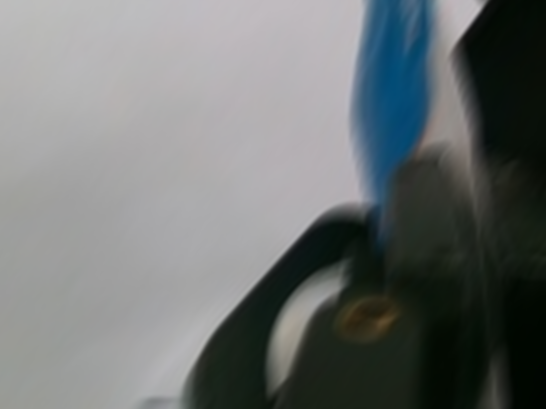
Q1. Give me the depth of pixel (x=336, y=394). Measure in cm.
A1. Approximately 6.4 centimetres.

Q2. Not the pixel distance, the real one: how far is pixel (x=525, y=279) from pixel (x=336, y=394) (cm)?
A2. Approximately 2.9 centimetres.

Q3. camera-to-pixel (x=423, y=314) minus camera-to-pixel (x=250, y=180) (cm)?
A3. Approximately -20.6 centimetres.

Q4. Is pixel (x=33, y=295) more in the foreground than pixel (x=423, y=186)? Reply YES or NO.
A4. NO.

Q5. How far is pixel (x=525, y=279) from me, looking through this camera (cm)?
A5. Approximately 7.8 centimetres.

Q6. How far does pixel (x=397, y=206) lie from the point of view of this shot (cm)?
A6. Approximately 9.5 centimetres.

